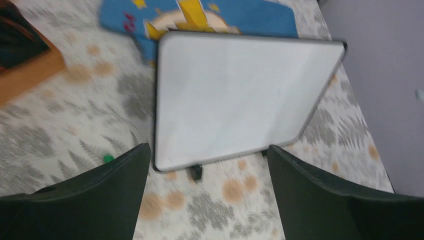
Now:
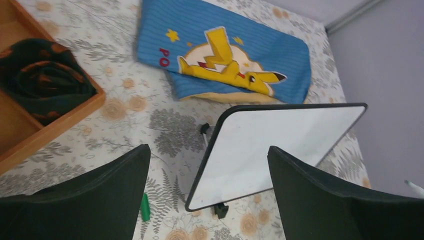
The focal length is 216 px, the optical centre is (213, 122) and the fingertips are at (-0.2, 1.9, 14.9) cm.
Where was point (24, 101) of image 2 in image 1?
out of view
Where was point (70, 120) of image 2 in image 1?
[22, 78]
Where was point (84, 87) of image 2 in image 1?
[33, 42]
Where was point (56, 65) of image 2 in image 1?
[4, 22]
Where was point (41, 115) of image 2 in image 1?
out of view
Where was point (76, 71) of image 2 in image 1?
[22, 26]
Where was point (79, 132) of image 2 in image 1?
[40, 96]
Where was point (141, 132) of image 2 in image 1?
[108, 96]
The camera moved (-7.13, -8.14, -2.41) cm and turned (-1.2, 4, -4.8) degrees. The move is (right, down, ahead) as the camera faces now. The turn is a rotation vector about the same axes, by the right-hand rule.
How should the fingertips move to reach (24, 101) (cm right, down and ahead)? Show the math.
Same point in image 1: out of view, so can't triangulate
Estimated depth ≈ 24.0 cm
Right of the camera ≈ -21.3 cm
Down from the camera ≈ -2.3 cm
From the fingertips = (right, down, depth) - fingertips = (-21.3, -2.3, 24.0) - (-0.2, 1.9, 14.9) = (-21.1, -4.2, 9.1) cm
Between the fingers? no
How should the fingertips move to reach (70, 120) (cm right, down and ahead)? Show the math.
Same point in image 1: (22, 78)
Lens distortion: small
Without the rotation = (22, 78) rotated by (1.2, -4, 4.8) degrees = (-3, 52)
Shift in x = -3 - 70 = -73 px
Pixels from centre = -3 - 213 = -216 px
Depth = (focal length * move right - pixels from centre * move ahead) / shift = (216 * (-7.13) - (-216) * (-2.41)) / (-73) = (-1540.08 - 520.56) / (-73) = -2060.64 / (-73) = 28.2 cm
Right of the camera = (x - centre x) * depth / focal length = (70 - 213) * 28.2 / 216 = -18.7 cm
Down from the camera = (y - centre y) * depth / focal length = (120 - 122) * 28.2 / 216 = -0.3 cm
From the fingertips = (right, down, depth) - fingertips = (-18.7, -0.3, 28.2) - (-0.2, 1.9, 14.9) = (-18.5, -2.2, 13.3) cm
Between the fingers? no
